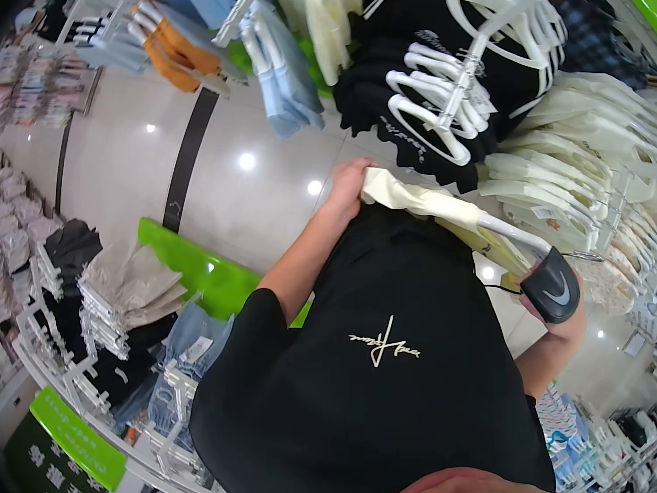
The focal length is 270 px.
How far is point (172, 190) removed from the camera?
157.1 cm

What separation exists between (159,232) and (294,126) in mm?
1453

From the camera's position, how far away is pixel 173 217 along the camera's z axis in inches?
62.70

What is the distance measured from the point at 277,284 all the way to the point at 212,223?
1.348 metres

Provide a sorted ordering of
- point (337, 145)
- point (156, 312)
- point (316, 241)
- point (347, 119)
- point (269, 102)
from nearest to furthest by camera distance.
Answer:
point (316, 241) → point (269, 102) → point (347, 119) → point (156, 312) → point (337, 145)

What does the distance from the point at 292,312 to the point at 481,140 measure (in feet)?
1.684

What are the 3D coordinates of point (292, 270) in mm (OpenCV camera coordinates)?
(-61, 41, 455)

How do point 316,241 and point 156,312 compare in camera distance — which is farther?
point 156,312

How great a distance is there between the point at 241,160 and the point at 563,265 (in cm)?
161.4

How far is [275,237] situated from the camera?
1.659 meters

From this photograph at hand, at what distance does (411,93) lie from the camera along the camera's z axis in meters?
0.485

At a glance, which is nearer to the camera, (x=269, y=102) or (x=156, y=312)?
(x=269, y=102)

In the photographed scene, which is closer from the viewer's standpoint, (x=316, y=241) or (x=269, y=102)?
(x=316, y=241)

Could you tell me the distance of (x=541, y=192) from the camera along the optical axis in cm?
47.4

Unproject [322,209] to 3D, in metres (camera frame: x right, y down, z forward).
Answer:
(-0.012, -0.067, 0.487)

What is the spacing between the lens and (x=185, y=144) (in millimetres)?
1480

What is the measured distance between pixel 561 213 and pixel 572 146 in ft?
0.588

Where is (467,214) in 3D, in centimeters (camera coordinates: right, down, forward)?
(18.5, -4.4, 32.8)

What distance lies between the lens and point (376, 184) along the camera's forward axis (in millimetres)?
492

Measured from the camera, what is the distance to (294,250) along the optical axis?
47.3cm

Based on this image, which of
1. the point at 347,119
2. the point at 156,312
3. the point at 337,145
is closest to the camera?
the point at 347,119

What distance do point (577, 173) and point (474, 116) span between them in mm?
305

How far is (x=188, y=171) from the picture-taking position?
150.9 centimetres
